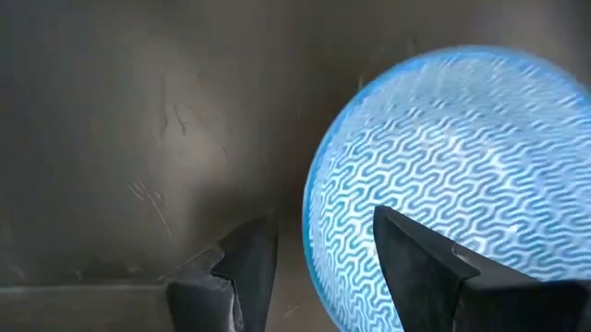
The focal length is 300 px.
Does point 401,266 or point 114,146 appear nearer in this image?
point 401,266

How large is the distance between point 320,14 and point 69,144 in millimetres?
163

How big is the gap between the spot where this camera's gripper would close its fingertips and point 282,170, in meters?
0.068

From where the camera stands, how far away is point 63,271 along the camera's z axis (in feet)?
0.530

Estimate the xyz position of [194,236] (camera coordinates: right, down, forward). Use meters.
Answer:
(-0.058, 0.038, 0.167)

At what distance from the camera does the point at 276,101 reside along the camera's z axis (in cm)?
17.4

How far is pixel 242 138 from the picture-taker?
0.564 feet

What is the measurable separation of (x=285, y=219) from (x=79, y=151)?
0.121m

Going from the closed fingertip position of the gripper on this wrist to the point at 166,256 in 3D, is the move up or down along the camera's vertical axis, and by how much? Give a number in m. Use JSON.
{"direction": "down", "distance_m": 0.030}

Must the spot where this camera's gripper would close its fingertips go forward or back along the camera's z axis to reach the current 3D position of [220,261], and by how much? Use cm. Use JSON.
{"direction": "back", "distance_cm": 4.4}

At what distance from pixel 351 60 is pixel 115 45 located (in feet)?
0.449

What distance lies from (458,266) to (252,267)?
45mm

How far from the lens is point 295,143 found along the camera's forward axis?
0.569 feet

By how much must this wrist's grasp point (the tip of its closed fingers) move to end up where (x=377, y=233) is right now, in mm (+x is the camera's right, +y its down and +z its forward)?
(17, 3, -9)

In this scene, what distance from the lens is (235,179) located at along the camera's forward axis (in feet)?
0.559

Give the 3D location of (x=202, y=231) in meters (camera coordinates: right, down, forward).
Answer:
(-0.054, 0.035, 0.167)

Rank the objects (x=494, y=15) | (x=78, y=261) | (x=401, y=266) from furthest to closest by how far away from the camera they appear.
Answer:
(x=494, y=15)
(x=78, y=261)
(x=401, y=266)

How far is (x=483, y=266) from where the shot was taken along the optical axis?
63 mm

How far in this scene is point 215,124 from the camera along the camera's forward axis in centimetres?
17.1

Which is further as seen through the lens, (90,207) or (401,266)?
(90,207)

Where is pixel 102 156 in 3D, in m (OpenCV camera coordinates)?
(-0.110, -0.007, 0.166)

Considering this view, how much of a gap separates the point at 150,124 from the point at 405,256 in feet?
0.499

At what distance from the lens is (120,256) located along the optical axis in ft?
0.539

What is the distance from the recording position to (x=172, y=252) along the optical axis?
16.6cm

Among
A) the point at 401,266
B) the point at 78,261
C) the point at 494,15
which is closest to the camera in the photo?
the point at 401,266
